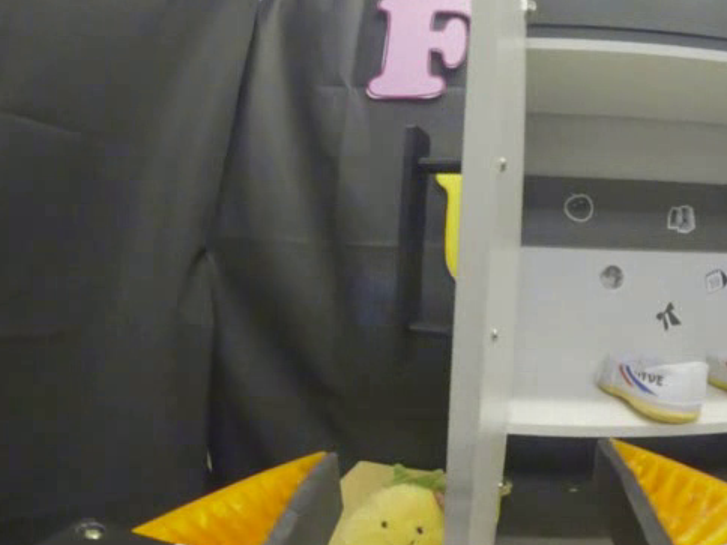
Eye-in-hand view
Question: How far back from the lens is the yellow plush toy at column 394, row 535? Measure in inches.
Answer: 25.2 inches or so.

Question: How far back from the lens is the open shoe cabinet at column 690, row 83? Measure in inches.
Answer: 19.8 inches or so.

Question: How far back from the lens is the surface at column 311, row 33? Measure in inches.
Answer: 47.5 inches or so.

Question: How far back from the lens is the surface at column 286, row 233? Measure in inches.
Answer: 46.2 inches or so.

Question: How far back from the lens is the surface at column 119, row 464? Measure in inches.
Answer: 35.2 inches or so.

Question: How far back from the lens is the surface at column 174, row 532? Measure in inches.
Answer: 3.9 inches or so.

